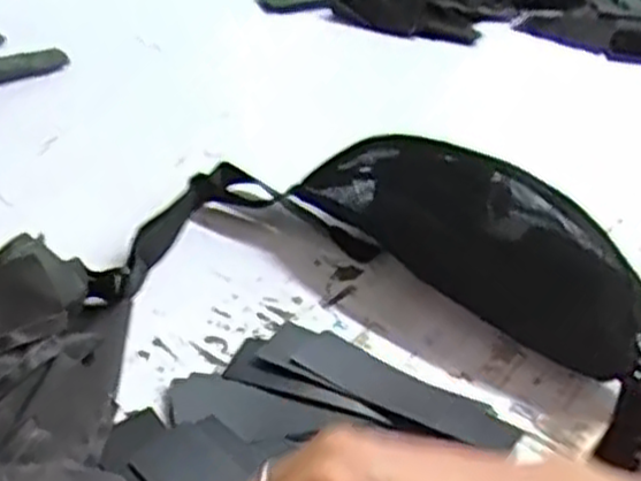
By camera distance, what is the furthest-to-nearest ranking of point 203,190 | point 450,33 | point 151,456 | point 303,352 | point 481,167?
point 450,33 > point 203,190 > point 481,167 > point 303,352 > point 151,456

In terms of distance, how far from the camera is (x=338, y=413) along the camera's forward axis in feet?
1.795

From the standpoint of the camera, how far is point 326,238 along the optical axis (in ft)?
2.315

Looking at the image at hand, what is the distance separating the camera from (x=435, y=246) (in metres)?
0.682

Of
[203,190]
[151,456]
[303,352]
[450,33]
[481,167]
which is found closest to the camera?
[151,456]

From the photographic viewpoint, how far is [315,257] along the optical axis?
0.695 m

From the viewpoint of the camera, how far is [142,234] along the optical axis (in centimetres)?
66.1

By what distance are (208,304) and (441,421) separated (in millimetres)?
189

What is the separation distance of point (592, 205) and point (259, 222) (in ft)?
1.414

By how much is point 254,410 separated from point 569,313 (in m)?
0.224

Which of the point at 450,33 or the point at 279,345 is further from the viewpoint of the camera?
the point at 450,33

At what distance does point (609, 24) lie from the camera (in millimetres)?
1127

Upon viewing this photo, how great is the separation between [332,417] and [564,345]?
18.2cm

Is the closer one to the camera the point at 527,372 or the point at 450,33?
the point at 527,372

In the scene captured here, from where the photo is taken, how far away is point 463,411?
567mm

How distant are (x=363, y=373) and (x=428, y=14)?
1.936 ft

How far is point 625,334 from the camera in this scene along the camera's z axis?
1.884 ft

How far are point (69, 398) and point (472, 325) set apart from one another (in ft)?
0.924

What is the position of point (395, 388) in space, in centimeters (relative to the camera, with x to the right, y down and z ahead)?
(4.8, 9.5, 57.3)

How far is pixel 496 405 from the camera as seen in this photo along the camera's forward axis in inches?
22.80

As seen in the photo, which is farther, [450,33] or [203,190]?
[450,33]

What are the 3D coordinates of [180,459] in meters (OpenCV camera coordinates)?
(-0.081, 0.126, 0.509)

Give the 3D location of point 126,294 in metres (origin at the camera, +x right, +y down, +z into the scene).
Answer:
(-0.135, 0.037, 0.611)
